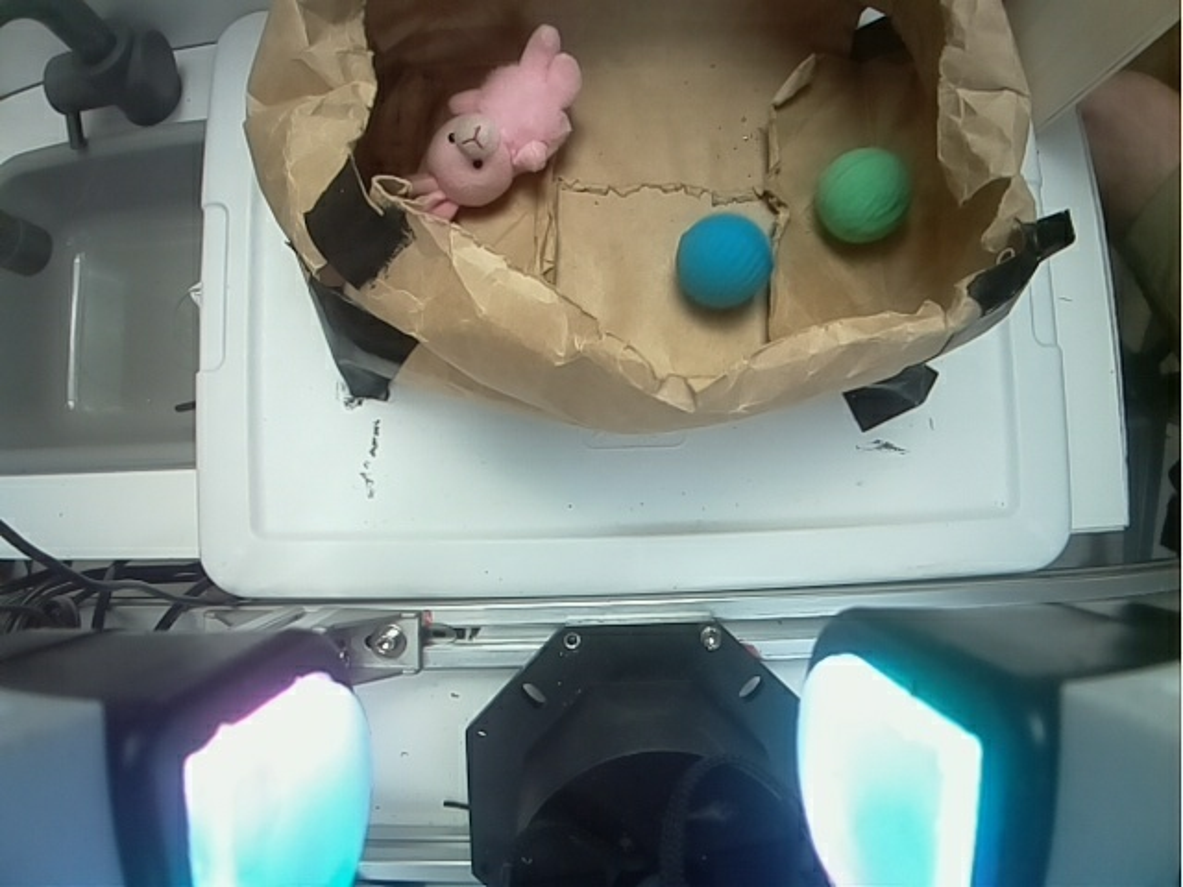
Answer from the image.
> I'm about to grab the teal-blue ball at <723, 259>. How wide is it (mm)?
41 mm
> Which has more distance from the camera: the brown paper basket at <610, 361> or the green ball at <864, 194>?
the green ball
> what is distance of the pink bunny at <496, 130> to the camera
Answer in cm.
25.9 cm
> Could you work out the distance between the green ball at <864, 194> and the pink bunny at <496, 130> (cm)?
16.2 cm
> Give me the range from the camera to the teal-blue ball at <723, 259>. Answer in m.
0.264 m
